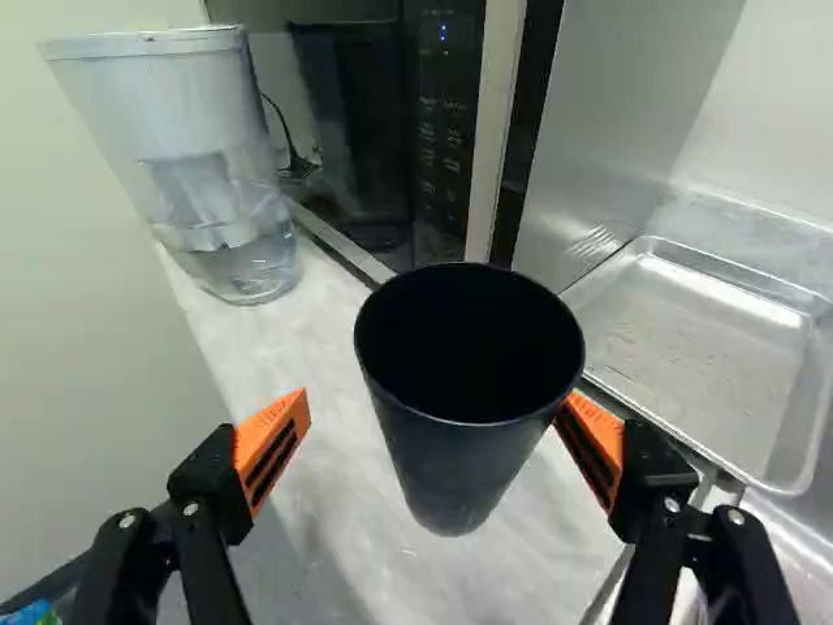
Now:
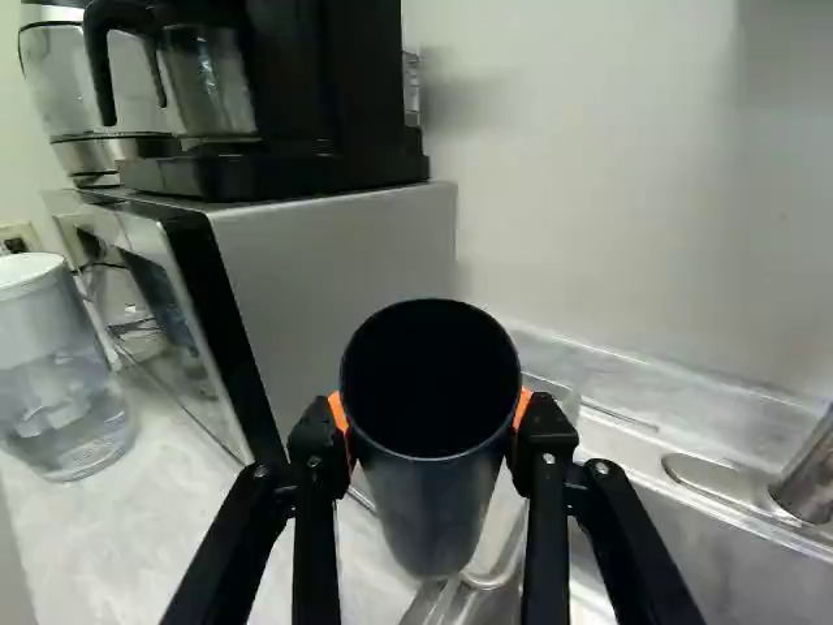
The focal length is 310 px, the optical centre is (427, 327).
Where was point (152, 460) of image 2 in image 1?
[321, 298]
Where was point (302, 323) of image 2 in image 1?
[582, 104]
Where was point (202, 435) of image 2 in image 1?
[365, 282]
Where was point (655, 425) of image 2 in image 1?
out of view
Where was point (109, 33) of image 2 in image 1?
out of view
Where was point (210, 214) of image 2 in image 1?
out of view
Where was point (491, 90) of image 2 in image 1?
out of view
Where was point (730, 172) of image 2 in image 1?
out of view
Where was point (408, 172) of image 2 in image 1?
out of view
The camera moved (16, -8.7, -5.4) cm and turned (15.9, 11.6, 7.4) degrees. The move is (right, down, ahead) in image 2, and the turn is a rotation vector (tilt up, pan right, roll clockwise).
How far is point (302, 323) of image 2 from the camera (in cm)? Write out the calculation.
In image 1: (582, 104)
Lens distortion: small
With the camera's turn undone = (582, 104) rotated by (-15.9, -11.6, -7.4) degrees = (476, 214)
Disparity in x = 476 - 302 = 174 px
Pixels from centre = 476 - 427 = 49 px
Depth = (focal length * move right - pixels from centre * move ahead) / disparity = (310 * 16 - 49 * (-5.4)) / 174 = (4960 - (-264.6)) / 174 = 5224.6 / 174 = 30.0 cm
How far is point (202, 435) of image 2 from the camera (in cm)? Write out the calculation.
In image 1: (365, 282)
Lens distortion: small
With the camera's turn undone = (365, 282) rotated by (-15.9, -11.6, -7.4) degrees = (296, 382)
Disparity in x = 296 - 202 = 94 px
Pixels from centre = 296 - 427 = -131 px
Depth = (focal length * move right - pixels from centre * move ahead) / disparity = (310 * 16 - (-131) * (-5.4)) / 94 = (4960 - 707.4) / 94 = 4252.6 / 94 = 45.2 cm
